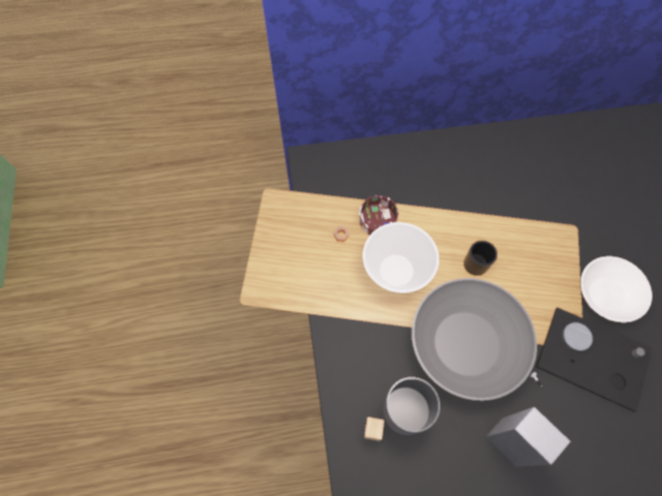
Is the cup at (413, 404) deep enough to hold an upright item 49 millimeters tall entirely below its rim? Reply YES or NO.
YES
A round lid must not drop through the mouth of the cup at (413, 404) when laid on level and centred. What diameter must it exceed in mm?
About 78 millimeters
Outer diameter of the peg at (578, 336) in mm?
About 48 millimeters
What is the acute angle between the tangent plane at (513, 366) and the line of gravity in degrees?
About 44 deg
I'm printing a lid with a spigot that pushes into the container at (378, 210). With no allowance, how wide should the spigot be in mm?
About 71 millimeters
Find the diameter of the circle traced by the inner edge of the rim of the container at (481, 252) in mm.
About 43 millimeters
